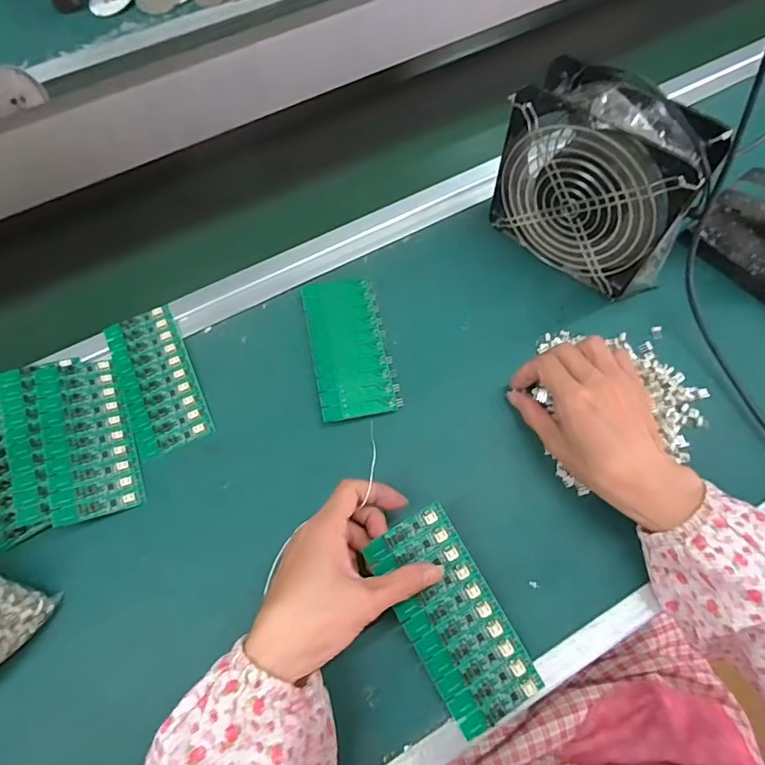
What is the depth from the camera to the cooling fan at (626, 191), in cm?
39.8
